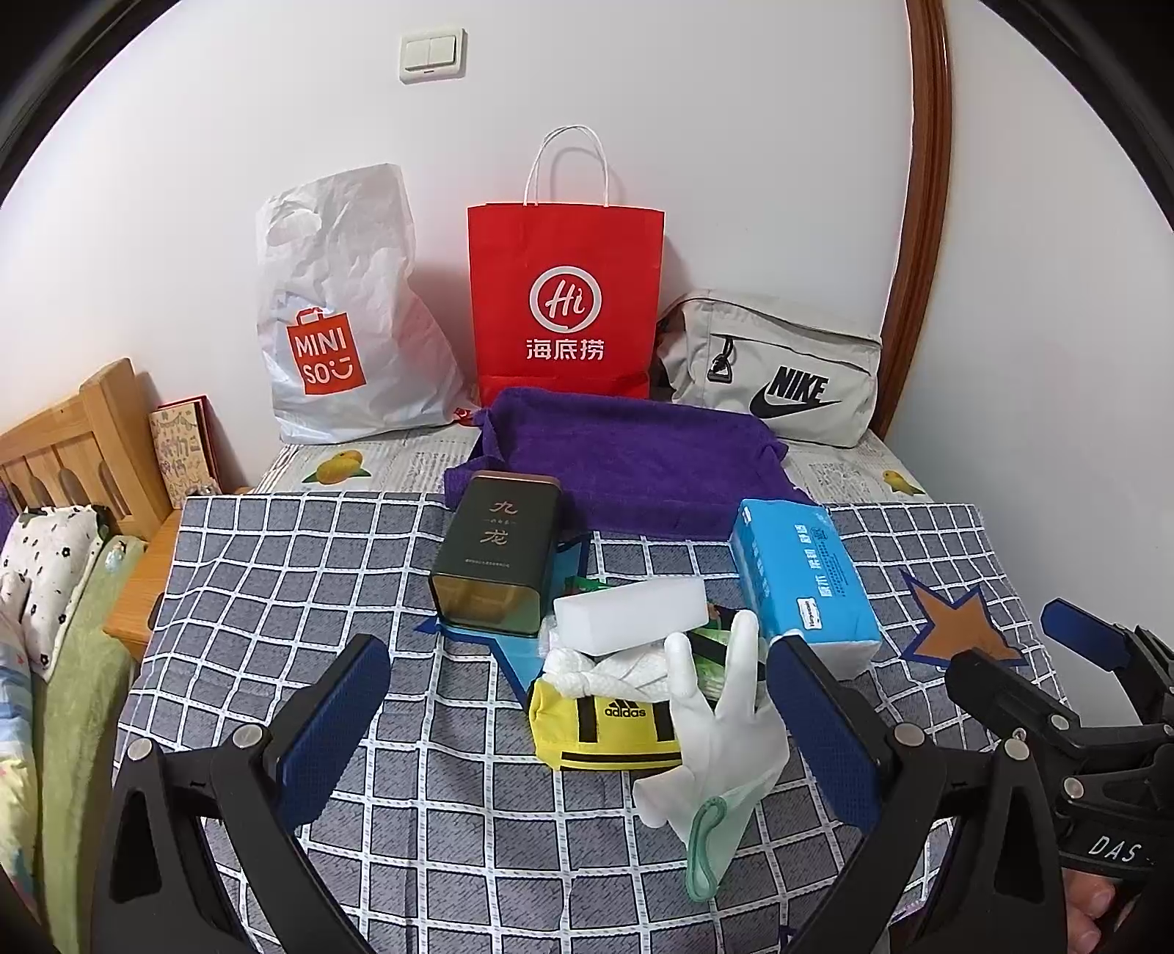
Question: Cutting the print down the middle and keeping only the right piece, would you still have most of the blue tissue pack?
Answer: yes

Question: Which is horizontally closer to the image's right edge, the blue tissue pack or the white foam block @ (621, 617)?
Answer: the blue tissue pack

